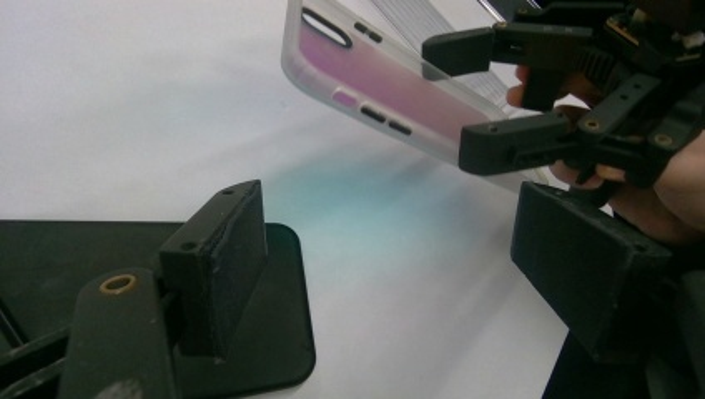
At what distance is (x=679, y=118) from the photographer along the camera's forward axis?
0.139m

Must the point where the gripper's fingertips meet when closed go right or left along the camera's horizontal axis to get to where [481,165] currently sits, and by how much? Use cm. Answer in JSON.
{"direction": "right", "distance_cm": 4.3}

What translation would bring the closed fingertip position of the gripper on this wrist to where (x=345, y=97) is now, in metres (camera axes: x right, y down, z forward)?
(-0.013, -0.039, 0.017)

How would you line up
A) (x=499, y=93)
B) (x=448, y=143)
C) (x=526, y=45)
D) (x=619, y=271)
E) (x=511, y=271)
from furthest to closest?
(x=499, y=93), (x=511, y=271), (x=526, y=45), (x=448, y=143), (x=619, y=271)

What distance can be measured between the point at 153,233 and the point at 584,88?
23.8 cm

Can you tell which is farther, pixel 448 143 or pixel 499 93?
pixel 499 93

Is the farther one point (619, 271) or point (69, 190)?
point (69, 190)

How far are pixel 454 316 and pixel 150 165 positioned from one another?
0.636 feet

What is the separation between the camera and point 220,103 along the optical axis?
21.9 centimetres

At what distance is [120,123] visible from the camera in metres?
0.185

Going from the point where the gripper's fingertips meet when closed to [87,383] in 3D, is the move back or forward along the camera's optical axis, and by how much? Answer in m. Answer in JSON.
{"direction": "back", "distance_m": 0.070}

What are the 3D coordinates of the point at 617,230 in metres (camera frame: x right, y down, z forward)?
(0.055, 0.006, 0.075)

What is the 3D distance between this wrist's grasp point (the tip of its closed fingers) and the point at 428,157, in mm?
182

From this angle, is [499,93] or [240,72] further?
[499,93]

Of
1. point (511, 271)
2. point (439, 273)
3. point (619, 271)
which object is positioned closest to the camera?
point (619, 271)

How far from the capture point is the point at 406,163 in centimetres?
26.9

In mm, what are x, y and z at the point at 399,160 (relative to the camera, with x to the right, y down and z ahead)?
(35, -29, 268)

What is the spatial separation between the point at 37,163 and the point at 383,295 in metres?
0.180

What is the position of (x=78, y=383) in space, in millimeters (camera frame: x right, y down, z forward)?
(-32, 21, 42)

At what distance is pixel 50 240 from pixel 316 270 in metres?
0.116

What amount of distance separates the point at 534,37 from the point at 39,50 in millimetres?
256

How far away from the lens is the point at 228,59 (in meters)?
0.238

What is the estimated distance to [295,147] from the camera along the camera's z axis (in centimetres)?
22.9

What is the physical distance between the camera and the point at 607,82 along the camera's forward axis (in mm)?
173

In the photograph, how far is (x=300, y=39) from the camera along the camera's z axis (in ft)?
0.434

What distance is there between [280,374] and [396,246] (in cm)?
10.4

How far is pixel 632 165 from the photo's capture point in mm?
135
